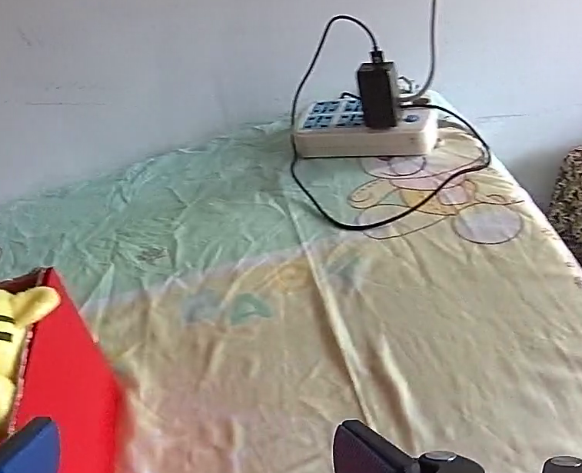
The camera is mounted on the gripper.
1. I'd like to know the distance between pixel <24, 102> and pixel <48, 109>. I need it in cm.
approximately 3.5 cm
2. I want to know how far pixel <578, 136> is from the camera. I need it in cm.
approximately 84.0 cm
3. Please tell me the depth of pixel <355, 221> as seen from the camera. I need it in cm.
approximately 54.9 cm
